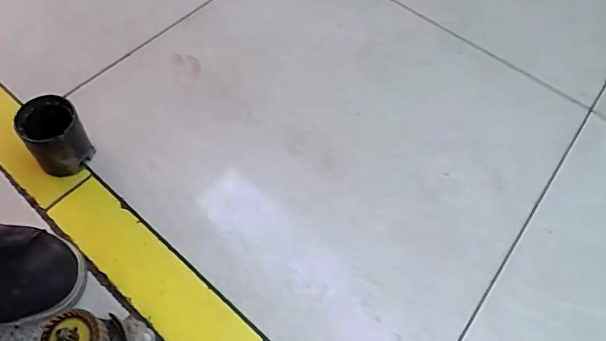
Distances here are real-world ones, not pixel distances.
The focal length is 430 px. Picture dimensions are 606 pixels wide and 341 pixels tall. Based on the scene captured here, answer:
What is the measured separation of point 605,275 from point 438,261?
20.6 centimetres

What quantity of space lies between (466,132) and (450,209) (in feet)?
0.416

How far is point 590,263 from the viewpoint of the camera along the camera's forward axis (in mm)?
598

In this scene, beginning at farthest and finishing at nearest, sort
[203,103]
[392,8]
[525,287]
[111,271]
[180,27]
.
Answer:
[392,8] > [180,27] > [203,103] > [525,287] > [111,271]

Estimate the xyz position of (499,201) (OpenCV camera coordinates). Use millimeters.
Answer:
(264, 40, 627)

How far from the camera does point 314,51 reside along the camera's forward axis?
2.288ft

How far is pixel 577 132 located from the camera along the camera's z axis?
71.0cm

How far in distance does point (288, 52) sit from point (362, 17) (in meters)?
0.155

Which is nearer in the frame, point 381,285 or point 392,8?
point 381,285

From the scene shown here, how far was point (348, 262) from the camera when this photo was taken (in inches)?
21.64

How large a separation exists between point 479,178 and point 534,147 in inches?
4.23

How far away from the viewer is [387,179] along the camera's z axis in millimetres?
620

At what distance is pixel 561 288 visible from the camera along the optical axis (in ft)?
1.893

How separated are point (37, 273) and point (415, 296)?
0.425 m

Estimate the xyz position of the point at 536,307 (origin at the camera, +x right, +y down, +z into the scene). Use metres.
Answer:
(0.274, 0.162, 0.561)

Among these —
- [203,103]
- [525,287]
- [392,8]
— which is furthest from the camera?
[392,8]

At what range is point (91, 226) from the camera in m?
0.516

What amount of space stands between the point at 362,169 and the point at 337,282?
0.167 meters

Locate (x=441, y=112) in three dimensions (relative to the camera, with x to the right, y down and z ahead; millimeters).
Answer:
(205, -89, 672)

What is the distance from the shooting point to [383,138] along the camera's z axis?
25.49 inches

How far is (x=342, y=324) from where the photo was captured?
1.675 feet

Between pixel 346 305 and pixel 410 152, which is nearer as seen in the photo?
pixel 346 305

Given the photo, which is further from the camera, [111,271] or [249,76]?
[249,76]
